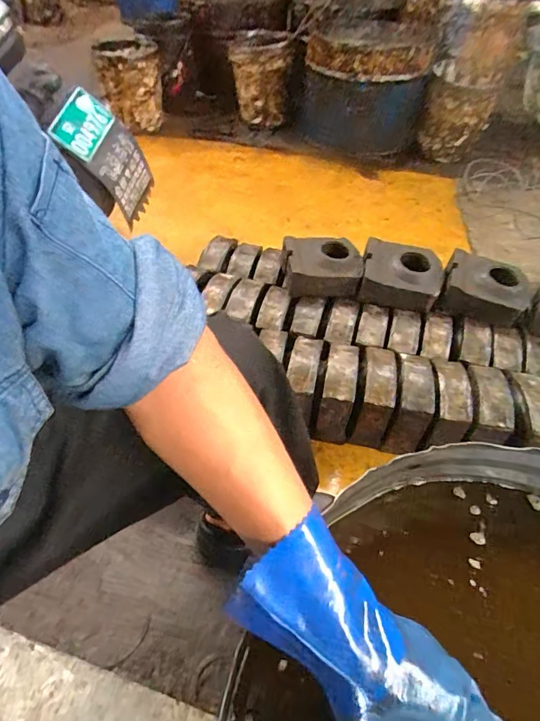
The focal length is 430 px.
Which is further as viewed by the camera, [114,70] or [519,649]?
[114,70]

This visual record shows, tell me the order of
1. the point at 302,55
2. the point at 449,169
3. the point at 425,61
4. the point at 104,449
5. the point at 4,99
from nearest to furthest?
the point at 4,99, the point at 104,449, the point at 425,61, the point at 302,55, the point at 449,169

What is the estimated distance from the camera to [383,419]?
89.6 cm

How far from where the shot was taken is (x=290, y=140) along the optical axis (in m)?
2.191

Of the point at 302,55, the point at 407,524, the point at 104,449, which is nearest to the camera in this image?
the point at 104,449

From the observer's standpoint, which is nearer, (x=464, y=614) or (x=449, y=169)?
(x=464, y=614)

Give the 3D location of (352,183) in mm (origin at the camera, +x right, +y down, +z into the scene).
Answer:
(350, -747, 1810)

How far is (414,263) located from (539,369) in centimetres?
37.5

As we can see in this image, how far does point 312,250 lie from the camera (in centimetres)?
107.4

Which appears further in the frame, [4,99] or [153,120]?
[153,120]

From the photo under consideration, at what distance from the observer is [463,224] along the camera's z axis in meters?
1.675

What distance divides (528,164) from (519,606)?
8.293ft

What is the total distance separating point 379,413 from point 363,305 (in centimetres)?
29.7

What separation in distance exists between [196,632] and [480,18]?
244.6 centimetres

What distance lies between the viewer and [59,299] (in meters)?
0.239

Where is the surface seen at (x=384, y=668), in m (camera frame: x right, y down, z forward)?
(0.079, 0.211, 0.294)

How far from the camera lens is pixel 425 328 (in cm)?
99.2

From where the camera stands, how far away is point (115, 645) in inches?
27.05

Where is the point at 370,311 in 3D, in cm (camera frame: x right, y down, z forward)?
(24.3, -11.8, 103.5)

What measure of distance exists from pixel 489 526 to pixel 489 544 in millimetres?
24

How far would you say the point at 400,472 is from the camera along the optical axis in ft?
1.719

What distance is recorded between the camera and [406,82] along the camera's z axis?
1.848 meters

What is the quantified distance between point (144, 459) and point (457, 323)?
834 mm
